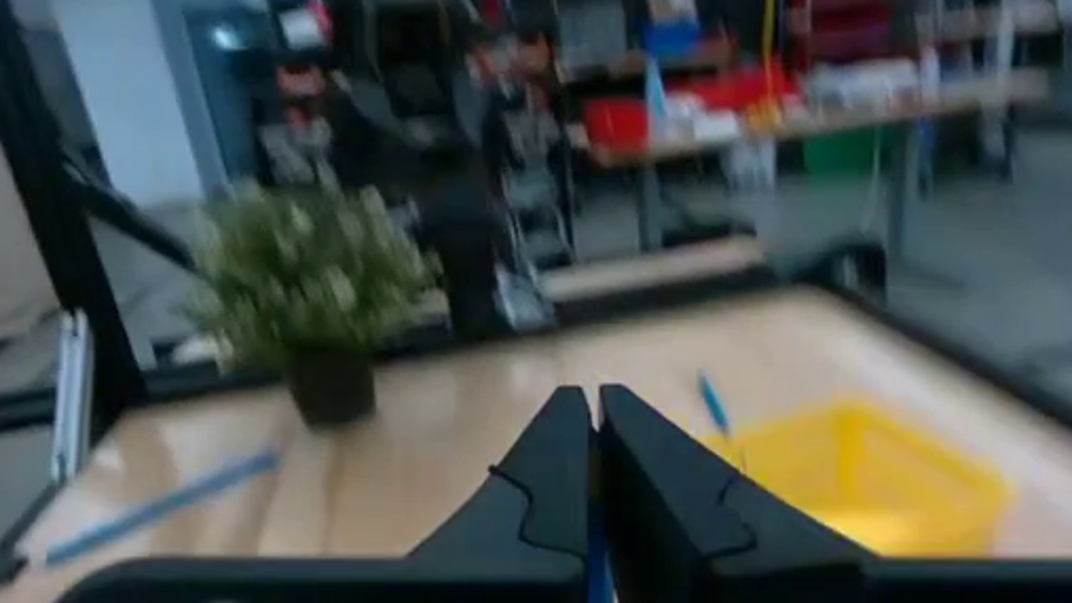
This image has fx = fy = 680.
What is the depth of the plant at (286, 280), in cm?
51.0
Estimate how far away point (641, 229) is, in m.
2.772
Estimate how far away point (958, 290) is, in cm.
273.3
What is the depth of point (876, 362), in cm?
57.5
